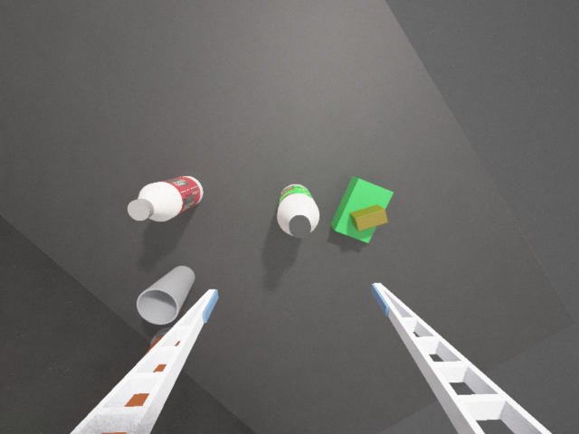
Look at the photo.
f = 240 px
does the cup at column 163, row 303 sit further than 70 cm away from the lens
no
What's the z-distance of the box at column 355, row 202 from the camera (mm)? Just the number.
470
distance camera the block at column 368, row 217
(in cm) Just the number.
43.4
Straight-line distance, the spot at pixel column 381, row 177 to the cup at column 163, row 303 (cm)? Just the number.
52.4
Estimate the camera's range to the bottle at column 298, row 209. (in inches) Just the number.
13.8
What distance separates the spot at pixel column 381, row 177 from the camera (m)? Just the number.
0.505
